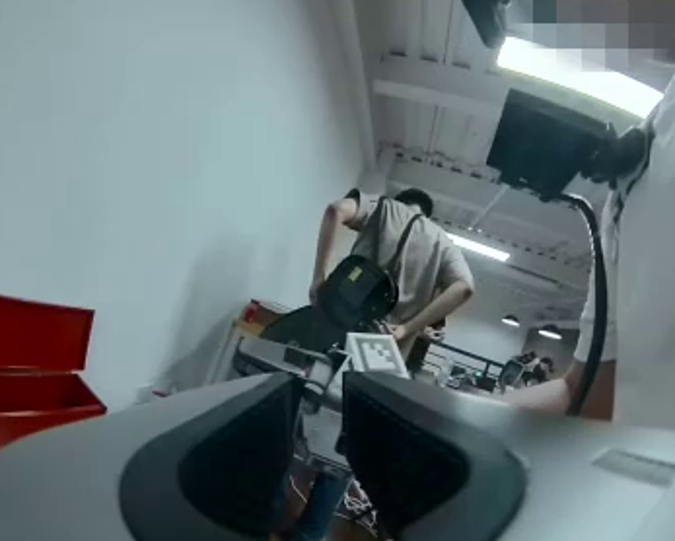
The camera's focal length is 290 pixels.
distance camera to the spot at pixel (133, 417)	0.071 m.
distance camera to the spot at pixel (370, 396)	0.098 m.
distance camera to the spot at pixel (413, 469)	0.078 m.
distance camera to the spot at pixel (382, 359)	0.335 m.
